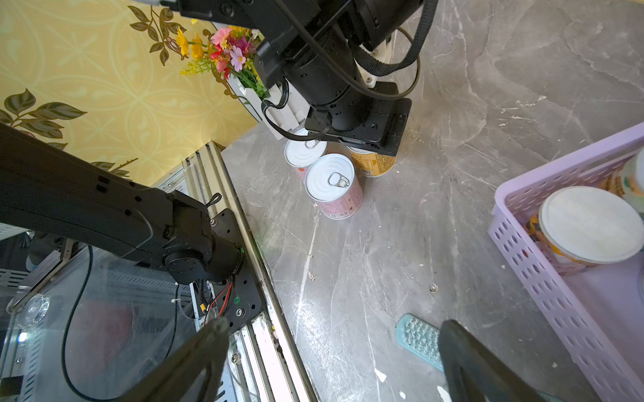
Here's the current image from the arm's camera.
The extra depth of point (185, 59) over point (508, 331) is 17.4 cm.
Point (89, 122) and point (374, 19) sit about 52.1 cm from each other.
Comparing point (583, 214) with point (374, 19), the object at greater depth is point (583, 214).
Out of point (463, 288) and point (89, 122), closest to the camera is point (463, 288).
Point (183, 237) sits 26.0 cm from the camera.
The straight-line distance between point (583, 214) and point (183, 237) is 39.8 cm.
